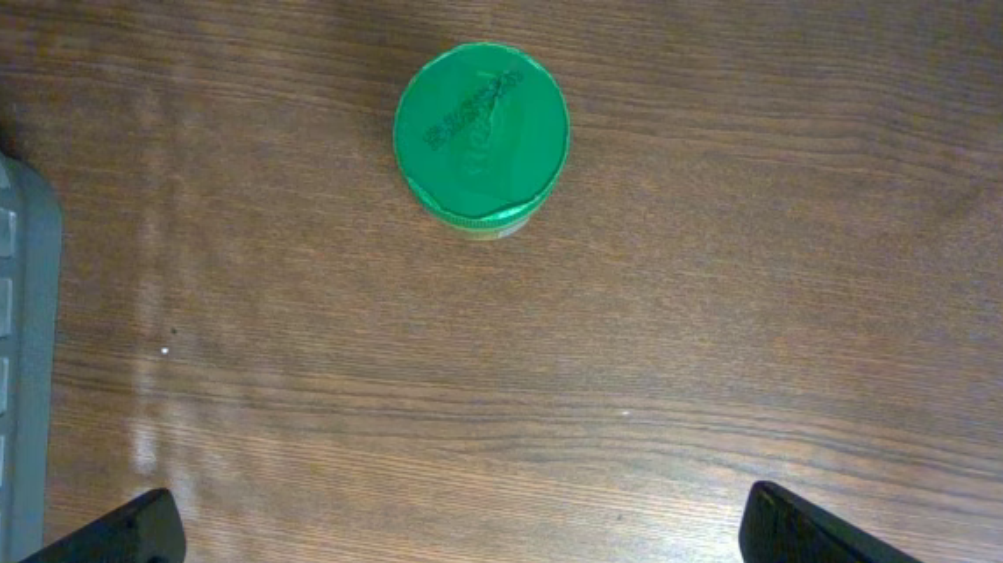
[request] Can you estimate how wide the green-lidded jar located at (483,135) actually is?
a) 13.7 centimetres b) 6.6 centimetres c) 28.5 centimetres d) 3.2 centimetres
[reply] b) 6.6 centimetres
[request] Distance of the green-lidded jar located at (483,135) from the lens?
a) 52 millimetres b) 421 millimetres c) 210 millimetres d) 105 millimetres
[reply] c) 210 millimetres
